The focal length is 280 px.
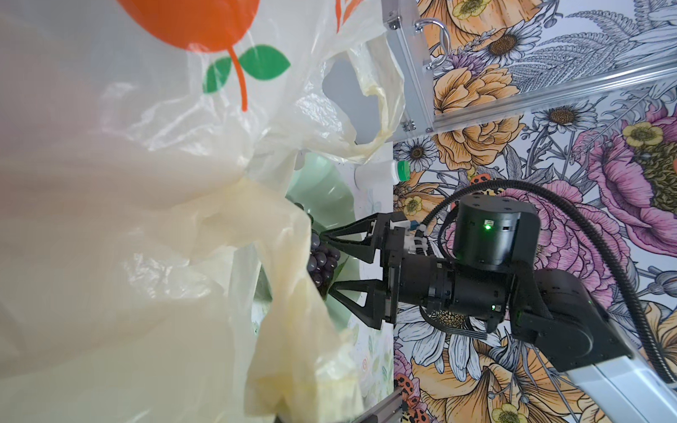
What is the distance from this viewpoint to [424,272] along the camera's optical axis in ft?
1.07

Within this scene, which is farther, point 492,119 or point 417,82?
point 492,119

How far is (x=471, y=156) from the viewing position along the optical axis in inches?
34.85

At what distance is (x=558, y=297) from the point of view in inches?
11.29

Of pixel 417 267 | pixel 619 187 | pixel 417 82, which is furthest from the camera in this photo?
pixel 619 187

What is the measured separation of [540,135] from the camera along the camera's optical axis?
0.82 meters

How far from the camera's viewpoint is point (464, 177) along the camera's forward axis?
879 millimetres

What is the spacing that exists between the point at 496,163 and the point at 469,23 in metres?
0.37

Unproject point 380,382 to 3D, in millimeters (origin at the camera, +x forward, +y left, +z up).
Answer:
(661, -92, -369)

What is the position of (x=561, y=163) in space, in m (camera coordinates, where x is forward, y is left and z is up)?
(0.784, -0.559, 0.114)

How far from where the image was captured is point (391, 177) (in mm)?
587

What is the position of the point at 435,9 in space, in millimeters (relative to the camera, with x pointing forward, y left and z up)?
(599, -191, 382)

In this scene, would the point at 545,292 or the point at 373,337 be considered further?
the point at 373,337

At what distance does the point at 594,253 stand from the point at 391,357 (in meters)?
0.52

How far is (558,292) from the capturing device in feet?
0.95

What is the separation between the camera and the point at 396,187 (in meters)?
0.97

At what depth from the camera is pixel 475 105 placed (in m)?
0.88

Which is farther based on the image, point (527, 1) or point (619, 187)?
point (619, 187)

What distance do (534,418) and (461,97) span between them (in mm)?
762

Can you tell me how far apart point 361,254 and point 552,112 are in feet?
2.60

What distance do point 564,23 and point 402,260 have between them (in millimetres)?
647

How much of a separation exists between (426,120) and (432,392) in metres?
0.65

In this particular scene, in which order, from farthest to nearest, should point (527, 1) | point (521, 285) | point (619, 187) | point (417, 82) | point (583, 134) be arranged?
point (583, 134) > point (619, 187) > point (527, 1) > point (417, 82) > point (521, 285)
